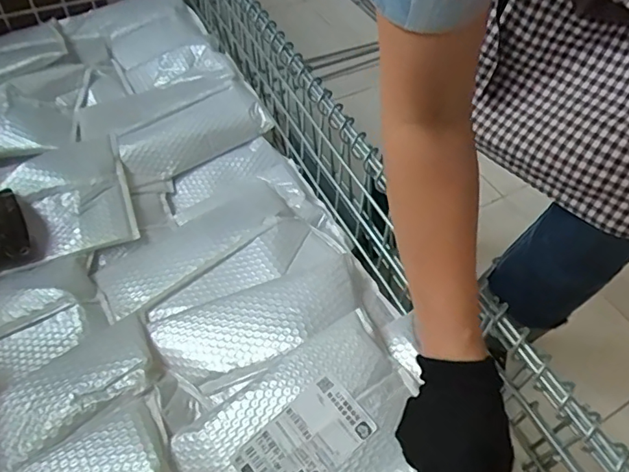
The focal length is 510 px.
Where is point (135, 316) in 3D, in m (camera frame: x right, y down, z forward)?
(-0.218, 0.098, 0.625)

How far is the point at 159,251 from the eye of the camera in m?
0.702

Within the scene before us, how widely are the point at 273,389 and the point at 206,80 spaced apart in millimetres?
550

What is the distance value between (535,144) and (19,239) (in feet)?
2.108

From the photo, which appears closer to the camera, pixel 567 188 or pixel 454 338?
pixel 454 338

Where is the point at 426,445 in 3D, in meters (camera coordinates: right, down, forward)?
(0.089, 0.167, 0.406)

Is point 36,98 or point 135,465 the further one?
point 36,98

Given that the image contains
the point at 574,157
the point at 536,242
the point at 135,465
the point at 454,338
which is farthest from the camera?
the point at 536,242

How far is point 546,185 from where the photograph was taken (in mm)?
600

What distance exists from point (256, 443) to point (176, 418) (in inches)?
3.73

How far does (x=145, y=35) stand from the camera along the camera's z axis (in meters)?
0.914

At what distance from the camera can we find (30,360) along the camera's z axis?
0.584 metres

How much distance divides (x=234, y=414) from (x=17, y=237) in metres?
0.370

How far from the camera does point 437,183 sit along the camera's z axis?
1.244ft

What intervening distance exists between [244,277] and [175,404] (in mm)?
169

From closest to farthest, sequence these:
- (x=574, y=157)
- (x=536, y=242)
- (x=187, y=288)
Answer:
(x=574, y=157), (x=187, y=288), (x=536, y=242)

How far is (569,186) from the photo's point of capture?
22.68 inches

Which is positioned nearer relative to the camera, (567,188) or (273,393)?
(273,393)

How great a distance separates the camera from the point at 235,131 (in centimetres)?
81.0

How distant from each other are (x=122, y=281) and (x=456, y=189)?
468 millimetres

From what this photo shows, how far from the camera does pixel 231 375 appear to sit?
558 mm

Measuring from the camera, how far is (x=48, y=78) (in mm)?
825

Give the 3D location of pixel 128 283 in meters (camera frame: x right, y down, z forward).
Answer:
(-0.243, 0.061, 0.667)
